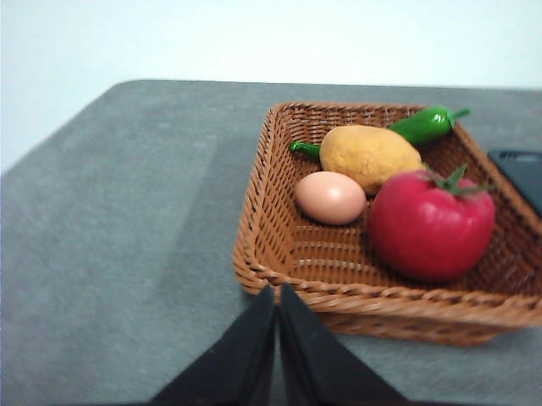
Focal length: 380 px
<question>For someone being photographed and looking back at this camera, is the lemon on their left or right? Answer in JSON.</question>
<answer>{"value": "left"}</answer>
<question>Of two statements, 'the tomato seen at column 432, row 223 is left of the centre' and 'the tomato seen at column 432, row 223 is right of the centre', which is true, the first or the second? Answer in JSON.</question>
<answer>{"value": "the second"}</answer>
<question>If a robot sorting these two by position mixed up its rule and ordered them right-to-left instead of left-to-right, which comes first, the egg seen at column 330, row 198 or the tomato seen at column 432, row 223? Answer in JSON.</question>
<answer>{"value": "the tomato"}</answer>
